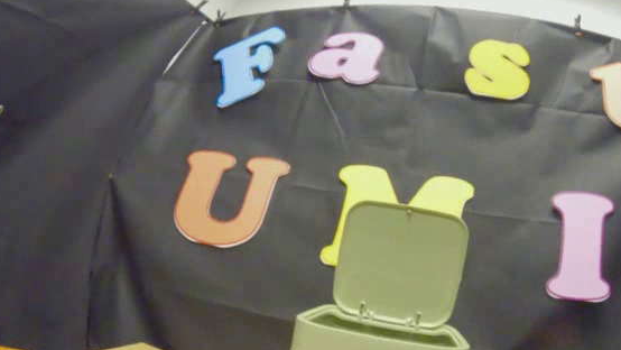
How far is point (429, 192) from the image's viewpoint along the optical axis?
2.855 feet

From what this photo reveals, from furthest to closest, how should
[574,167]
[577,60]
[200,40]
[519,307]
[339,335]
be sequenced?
[200,40], [577,60], [574,167], [519,307], [339,335]

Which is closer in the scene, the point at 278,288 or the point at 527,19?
the point at 278,288

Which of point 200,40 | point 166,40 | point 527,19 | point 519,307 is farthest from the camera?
point 200,40

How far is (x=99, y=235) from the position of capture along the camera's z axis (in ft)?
3.209

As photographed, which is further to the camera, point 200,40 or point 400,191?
point 200,40

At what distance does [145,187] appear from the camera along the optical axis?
3.406 feet

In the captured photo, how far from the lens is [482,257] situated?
2.440 feet

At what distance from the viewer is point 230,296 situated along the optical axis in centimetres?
85.9

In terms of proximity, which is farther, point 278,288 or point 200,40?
point 200,40

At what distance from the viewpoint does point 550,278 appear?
64.5 centimetres

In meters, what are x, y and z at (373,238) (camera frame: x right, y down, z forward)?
(0.096, 0.108, 0.528)

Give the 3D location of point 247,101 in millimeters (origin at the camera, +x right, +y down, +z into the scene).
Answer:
(-211, -277, 1138)

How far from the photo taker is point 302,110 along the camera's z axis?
107.9 centimetres

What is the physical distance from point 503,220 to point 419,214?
1.259 ft

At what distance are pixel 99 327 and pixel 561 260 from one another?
52.03 inches

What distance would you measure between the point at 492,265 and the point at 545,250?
13.7cm

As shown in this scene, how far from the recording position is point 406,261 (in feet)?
1.665

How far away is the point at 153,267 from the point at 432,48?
1.114 metres

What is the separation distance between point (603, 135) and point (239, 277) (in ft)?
3.518

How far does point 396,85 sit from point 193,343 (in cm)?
100.6

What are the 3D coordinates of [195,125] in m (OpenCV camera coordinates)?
(-0.378, -0.202, 1.133)

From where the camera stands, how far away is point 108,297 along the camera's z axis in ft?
3.061
